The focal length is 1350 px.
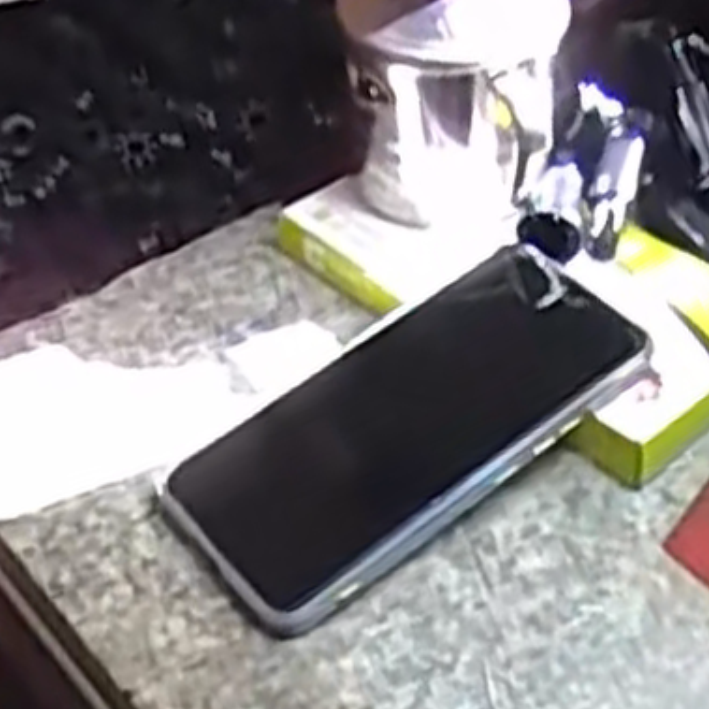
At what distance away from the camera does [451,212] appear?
1.727 feet

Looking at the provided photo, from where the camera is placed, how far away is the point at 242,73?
615 mm

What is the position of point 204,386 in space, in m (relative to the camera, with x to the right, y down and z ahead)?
(-0.055, 0.012, 0.496)

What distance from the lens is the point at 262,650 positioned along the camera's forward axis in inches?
15.97

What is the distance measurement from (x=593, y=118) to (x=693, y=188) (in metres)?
0.047

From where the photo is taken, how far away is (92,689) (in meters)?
0.401

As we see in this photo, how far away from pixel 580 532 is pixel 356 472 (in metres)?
0.100

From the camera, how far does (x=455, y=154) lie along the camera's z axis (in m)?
0.511

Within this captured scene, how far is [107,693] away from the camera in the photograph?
0.399 meters

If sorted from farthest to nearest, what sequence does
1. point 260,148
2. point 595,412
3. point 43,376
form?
point 260,148 > point 43,376 > point 595,412

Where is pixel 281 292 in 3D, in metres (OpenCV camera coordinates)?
(-0.029, -0.024, 0.528)

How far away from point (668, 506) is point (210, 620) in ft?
0.498

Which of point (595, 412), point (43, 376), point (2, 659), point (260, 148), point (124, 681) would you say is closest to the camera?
point (124, 681)

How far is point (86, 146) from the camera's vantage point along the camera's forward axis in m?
0.594

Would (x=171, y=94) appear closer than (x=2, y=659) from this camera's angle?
Yes

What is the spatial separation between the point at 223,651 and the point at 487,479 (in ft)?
0.319

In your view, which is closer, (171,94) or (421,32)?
(421,32)

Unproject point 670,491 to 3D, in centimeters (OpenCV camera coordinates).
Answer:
(10.3, 4.4, 45.1)

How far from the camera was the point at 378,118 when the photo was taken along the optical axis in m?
0.512

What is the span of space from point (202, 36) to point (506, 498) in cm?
29.4

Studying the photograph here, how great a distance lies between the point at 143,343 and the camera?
1.680ft

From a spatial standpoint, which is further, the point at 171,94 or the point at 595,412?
the point at 171,94

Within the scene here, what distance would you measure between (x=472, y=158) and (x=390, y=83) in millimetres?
46
